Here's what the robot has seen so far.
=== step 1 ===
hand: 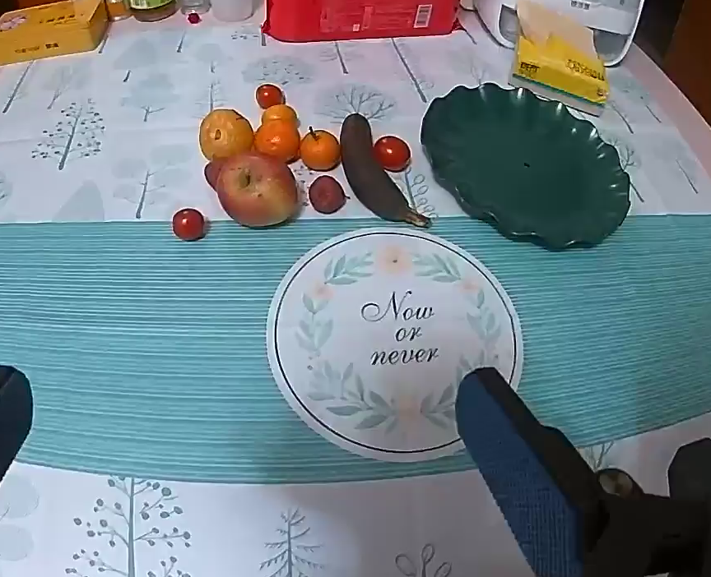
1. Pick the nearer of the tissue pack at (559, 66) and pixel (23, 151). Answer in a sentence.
Looking at the tissue pack at (559, 66) and pixel (23, 151), what sits nearer the lens is pixel (23, 151).
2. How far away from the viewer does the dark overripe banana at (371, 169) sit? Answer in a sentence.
From the viewpoint of this photo, the dark overripe banana at (371, 169) is 458 mm away.
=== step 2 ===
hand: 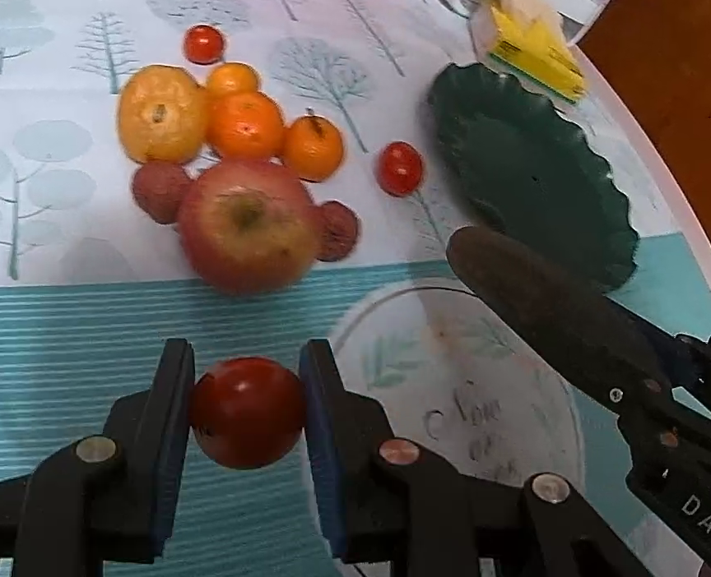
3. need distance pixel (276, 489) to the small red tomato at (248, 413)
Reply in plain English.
Straight-line distance, pixel (276, 489) to the small red tomato at (248, 413): 122 mm.
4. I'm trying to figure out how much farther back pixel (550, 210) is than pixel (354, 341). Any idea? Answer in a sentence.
From the viewpoint, pixel (550, 210) is farther than pixel (354, 341) by approximately 143 mm.
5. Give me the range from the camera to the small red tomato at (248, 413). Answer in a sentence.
From the lens, the small red tomato at (248, 413) is about 107 mm away.
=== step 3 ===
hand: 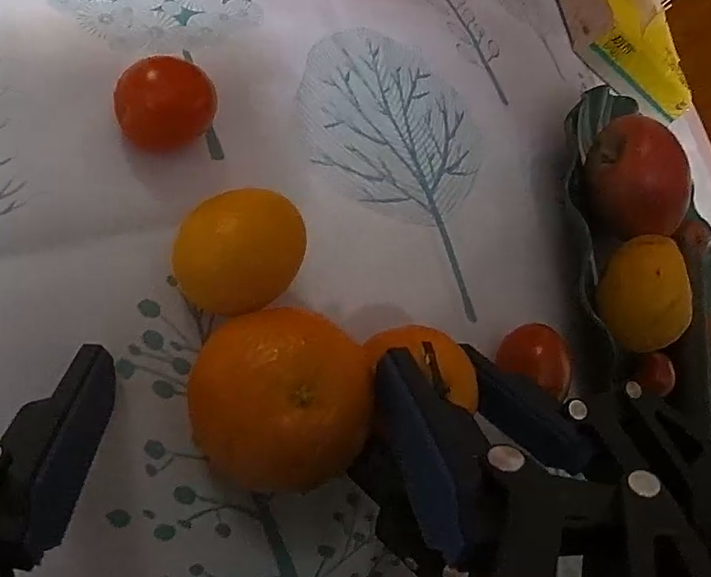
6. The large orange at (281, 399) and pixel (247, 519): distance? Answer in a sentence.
The Euclidean distance from the large orange at (281, 399) to pixel (247, 519) measures 49 mm.
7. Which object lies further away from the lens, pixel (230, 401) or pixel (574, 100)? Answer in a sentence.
Given pixel (230, 401) and pixel (574, 100), the farther one from the lens is pixel (574, 100).
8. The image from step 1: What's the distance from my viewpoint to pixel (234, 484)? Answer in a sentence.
The camera is separated from pixel (234, 484) by 311 mm.
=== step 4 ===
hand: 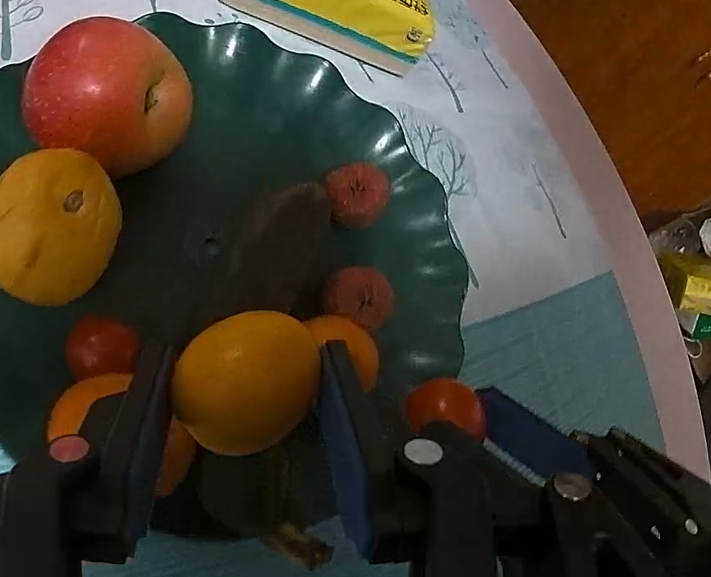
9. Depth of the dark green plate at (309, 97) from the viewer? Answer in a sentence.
The distance between the lens and the dark green plate at (309, 97) is 258 mm.
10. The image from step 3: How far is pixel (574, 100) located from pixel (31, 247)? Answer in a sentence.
Pixel (574, 100) and pixel (31, 247) are 323 mm apart.
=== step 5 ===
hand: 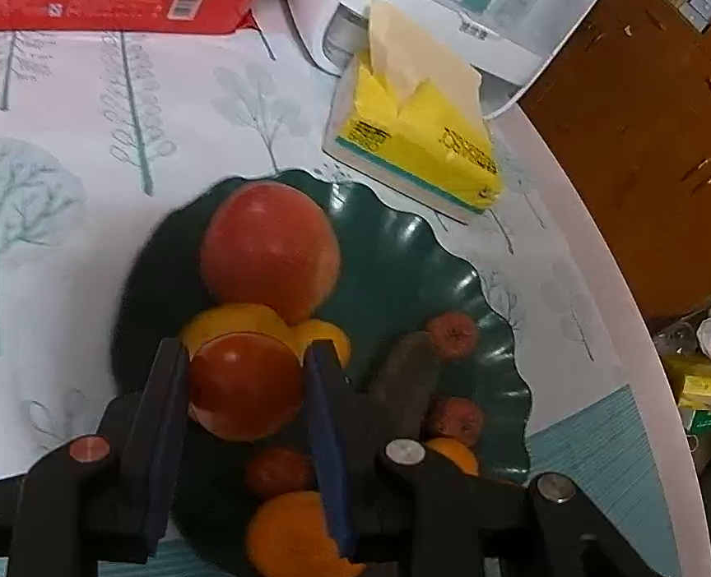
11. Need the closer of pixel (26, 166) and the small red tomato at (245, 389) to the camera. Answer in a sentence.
Looking at pixel (26, 166) and the small red tomato at (245, 389), the camera sits closer to the small red tomato at (245, 389).
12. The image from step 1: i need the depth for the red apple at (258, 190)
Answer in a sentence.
The photo places the red apple at (258, 190) at a depth of 395 mm.
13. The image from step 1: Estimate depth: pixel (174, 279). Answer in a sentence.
The scene depth at pixel (174, 279) is 395 mm.
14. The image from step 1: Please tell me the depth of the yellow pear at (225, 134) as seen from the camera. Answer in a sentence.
As far as I can tell, the yellow pear at (225, 134) is 442 mm from the camera.
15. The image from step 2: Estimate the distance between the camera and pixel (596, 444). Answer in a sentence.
Measured from the camera, pixel (596, 444) is 321 mm away.
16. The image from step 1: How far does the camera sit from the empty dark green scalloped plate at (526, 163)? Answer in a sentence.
From the lens, the empty dark green scalloped plate at (526, 163) is about 519 mm away.
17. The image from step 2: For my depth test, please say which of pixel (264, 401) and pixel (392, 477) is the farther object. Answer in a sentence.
Of pixel (264, 401) and pixel (392, 477), the camera is farther from pixel (264, 401).
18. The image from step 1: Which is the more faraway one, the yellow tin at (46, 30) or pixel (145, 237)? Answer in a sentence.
Out of the yellow tin at (46, 30) and pixel (145, 237), the one further from the camera is the yellow tin at (46, 30).
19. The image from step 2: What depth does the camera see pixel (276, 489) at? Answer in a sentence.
The distance from the camera to pixel (276, 489) is 211 mm.
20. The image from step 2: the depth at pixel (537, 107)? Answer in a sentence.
The depth of pixel (537, 107) is 477 mm.
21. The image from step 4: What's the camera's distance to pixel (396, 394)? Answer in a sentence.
Relative to the camera, pixel (396, 394) sits at a depth of 217 mm.
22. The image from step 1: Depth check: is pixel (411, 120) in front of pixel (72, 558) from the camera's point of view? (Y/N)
N
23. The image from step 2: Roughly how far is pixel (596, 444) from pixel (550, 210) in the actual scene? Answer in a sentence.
Measured in 3D, the distance from pixel (596, 444) to pixel (550, 210) is 194 mm.
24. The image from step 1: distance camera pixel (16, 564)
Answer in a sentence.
The camera sees pixel (16, 564) at a depth of 247 mm.
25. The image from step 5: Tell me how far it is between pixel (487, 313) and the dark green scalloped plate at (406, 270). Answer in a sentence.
The segment joining pixel (487, 313) and the dark green scalloped plate at (406, 270) has a length of 62 mm.
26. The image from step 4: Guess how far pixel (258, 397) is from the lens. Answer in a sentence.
As far as I can tell, pixel (258, 397) is 104 mm from the camera.
